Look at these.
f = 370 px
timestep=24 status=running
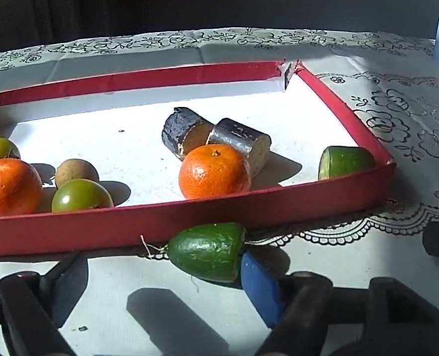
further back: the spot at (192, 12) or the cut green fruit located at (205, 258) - The spot at (192, 12).
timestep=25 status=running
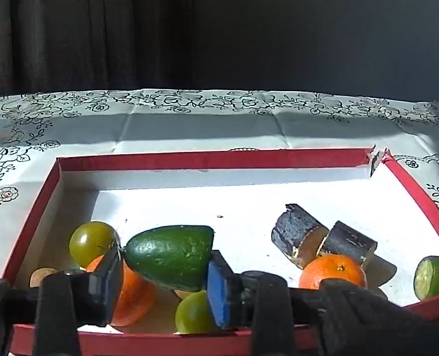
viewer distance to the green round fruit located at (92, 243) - 8.8 inches.
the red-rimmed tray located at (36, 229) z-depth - 9.5 inches.
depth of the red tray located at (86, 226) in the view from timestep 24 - 7.0 inches.
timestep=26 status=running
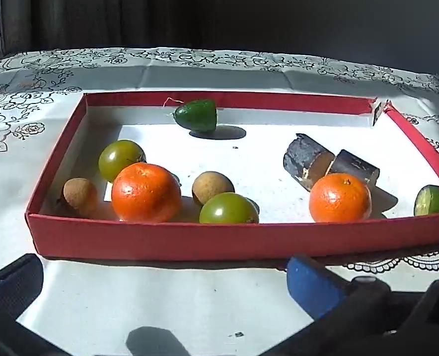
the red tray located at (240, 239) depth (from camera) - 7.9 inches.
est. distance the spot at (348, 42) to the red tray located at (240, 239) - 47.4 inches.
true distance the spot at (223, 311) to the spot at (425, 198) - 6.8 inches.
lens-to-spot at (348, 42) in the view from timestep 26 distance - 47.0 inches.
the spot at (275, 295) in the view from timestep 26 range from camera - 7.8 inches.
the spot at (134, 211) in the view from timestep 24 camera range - 7.0 inches.
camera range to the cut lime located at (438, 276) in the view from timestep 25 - 8.2 inches.
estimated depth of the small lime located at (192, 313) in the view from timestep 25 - 7.0 inches.
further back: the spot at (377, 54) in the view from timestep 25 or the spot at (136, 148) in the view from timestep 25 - The spot at (377, 54) in the view from timestep 25.
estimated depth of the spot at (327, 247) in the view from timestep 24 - 8.1 inches.
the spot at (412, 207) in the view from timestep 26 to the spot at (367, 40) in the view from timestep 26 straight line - 43.0 inches.
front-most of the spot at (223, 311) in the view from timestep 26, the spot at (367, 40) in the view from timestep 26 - The spot at (223, 311) in the view from timestep 26.
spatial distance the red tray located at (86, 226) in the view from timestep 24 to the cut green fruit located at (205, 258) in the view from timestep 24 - 2.5 inches.
